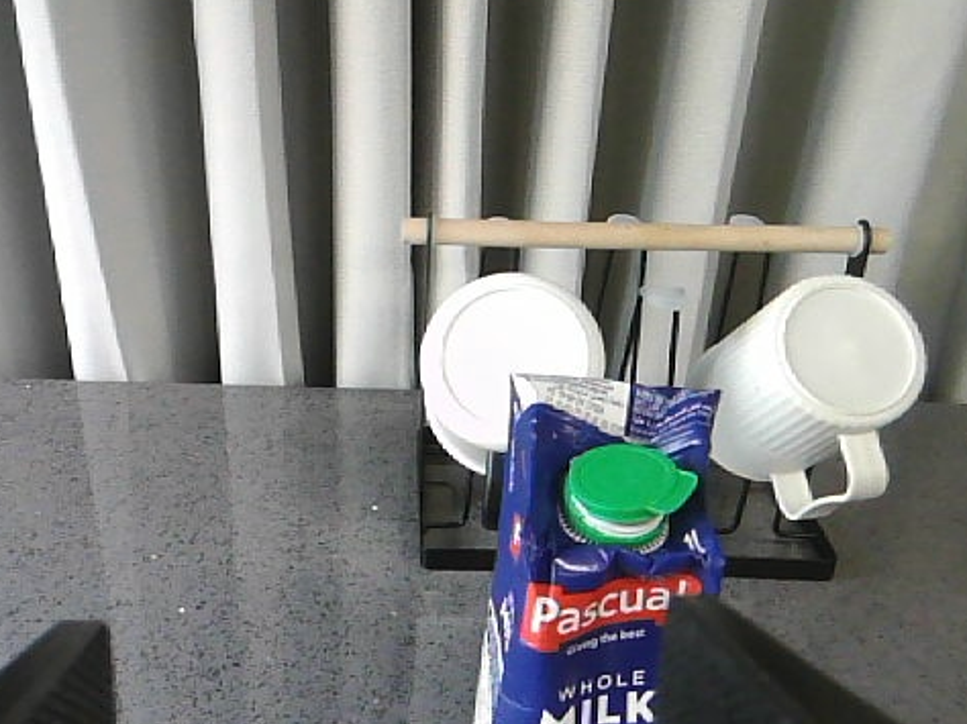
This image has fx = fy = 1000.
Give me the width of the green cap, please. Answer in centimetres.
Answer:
3.0 centimeters
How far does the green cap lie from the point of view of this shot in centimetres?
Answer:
27.6 centimeters
